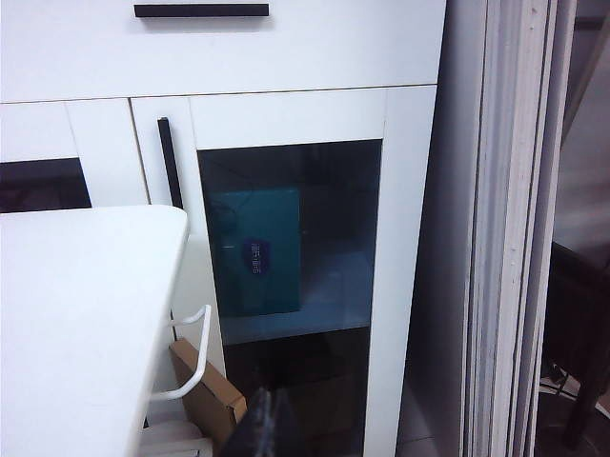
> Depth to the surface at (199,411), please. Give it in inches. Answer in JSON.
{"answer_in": 24.0}
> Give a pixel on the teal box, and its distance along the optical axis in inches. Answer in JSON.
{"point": [256, 249], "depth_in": 26.4}
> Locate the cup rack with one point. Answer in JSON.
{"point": null}
